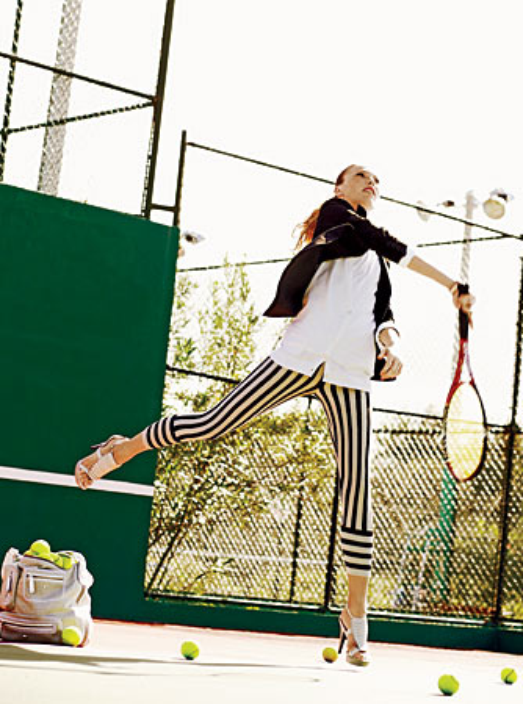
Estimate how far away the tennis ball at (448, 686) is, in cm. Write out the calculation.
Opposite edges: (448, 674), (448, 696)
Actual span: about 7.5 cm
Apparent span = 696 - 674 = 22 px
Focal length: about 1290 px
Depth = focal length * actual span / apparent span = 1290 * 7.5 / 22 = 439.8 cm
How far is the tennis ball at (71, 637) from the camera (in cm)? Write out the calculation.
Opposite edges: (72, 625), (72, 647)
Actual span: about 7.6 cm
Apparent span = 647 - 625 = 22 px
Depth = focal length * actual span / apparent span = 1290 * 7.6 / 22 = 445.6 cm
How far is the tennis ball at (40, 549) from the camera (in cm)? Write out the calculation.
Opposite edges: (27, 551), (50, 551)
Actual span: about 8.8 cm
Apparent span = 50 - 27 = 23 px
Depth = focal length * actual span / apparent span = 1290 * 8.8 / 23 = 493.6 cm
